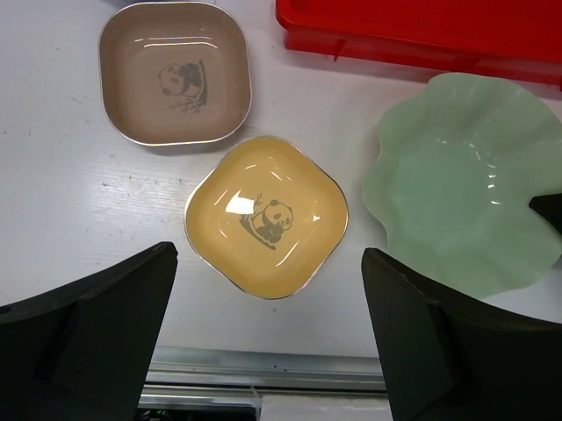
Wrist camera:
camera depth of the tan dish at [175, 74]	0.366 meters
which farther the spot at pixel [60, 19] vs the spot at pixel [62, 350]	the spot at pixel [60, 19]
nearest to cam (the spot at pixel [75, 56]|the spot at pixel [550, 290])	the spot at pixel [75, 56]
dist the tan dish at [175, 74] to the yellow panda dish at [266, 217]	0.181 meters
